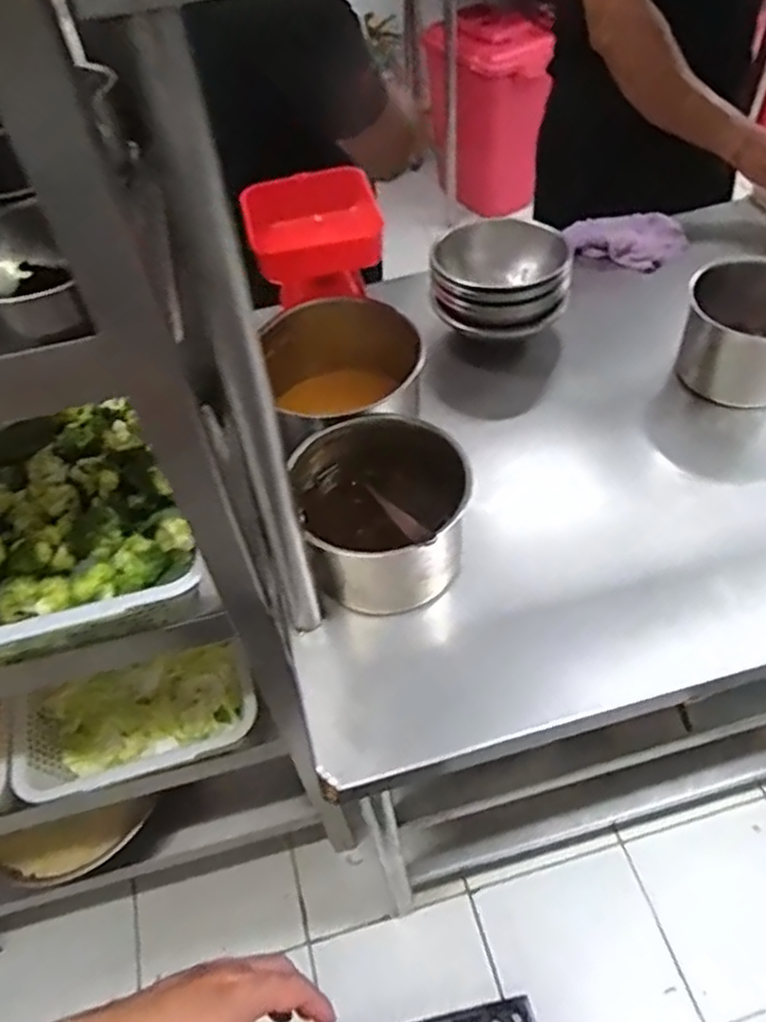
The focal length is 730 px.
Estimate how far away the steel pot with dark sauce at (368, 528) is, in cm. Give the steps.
Edges: (379, 414), (379, 616)
Real span ~ 20.2 cm
Span in pixels = 616 - 414 = 202 px
Distance from the camera = focal length * real span / span in pixels = 730 * 20.2 / 202 = 73.0 cm
